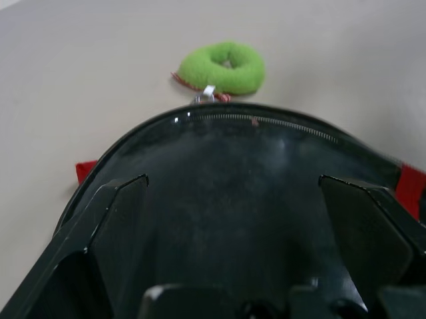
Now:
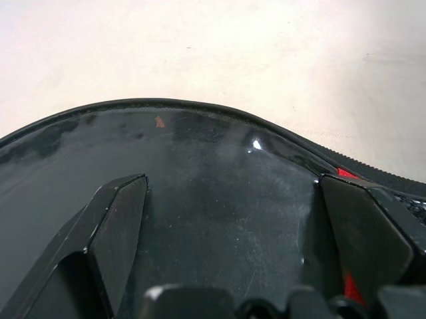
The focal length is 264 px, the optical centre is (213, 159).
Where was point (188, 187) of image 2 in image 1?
[281, 172]
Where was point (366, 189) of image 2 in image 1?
on the gripper
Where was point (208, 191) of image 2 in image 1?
[296, 176]
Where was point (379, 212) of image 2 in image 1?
on the gripper
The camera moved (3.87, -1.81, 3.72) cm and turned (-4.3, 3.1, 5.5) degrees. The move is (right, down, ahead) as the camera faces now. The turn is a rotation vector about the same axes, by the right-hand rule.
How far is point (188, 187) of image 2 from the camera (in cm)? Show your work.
Same point in image 1: (281, 172)
Lens distortion: small
Corrected for the turn = (281, 172) rotated by (4.3, -3.1, -5.5) degrees = (266, 146)
Shift in x = 266 - 188 = 78 px
Pixels from centre = 266 - 213 = 53 px
Depth = (focal length × move right - pixels from centre × move ahead) / shift = (264 × 3.87 - 53 × 3.72) / 78 = (1021.68 - 197.16) / 78 = 824.52 / 78 = 10.6 cm
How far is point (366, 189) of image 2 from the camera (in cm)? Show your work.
Same point in image 1: it moves with the camera, so can't triangulate
Depth ≈ 7.4 cm
